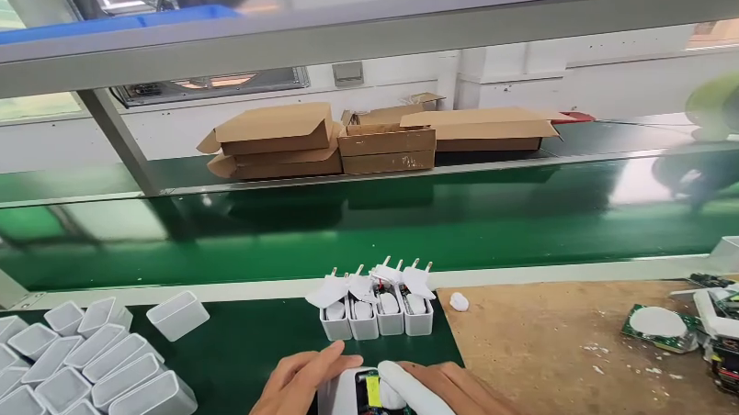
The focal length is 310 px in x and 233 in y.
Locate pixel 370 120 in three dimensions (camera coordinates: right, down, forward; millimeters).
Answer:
(6, -664, 1678)

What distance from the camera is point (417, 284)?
1.263ft

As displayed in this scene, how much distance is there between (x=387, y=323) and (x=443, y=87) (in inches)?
79.02

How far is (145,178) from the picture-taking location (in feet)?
2.545

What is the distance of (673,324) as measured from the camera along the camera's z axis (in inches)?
15.13

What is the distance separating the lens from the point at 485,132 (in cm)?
89.4

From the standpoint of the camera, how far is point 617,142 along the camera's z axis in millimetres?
1061

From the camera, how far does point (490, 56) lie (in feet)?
5.246

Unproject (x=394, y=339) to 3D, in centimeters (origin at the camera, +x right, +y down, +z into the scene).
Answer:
(2.7, 21.3, 41.7)

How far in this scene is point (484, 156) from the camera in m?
0.943

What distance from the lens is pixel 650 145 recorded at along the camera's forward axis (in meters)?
1.022

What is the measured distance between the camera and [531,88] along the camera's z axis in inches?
70.51

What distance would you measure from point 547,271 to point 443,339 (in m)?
0.210

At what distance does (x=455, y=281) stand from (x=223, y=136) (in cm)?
63.9

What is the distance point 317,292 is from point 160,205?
0.819m

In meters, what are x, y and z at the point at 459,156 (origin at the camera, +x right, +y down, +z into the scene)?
(0.268, -0.208, 0.940)
